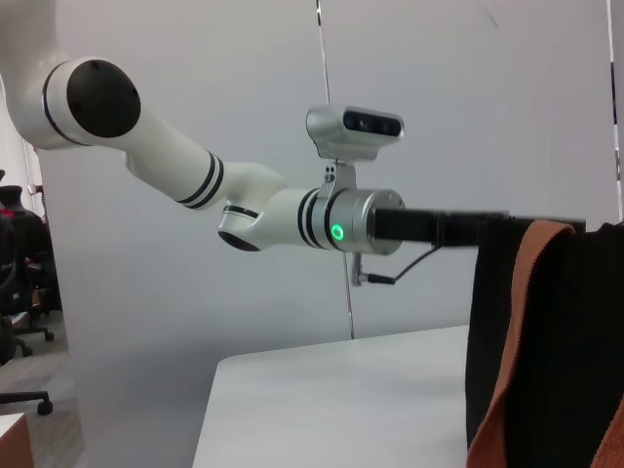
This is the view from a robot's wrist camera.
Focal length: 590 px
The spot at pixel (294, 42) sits 81.6 cm from the camera.
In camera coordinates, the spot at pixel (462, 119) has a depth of 84.6 cm.
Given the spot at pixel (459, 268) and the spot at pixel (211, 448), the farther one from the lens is the spot at pixel (459, 268).
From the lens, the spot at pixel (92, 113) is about 45.8 cm away.
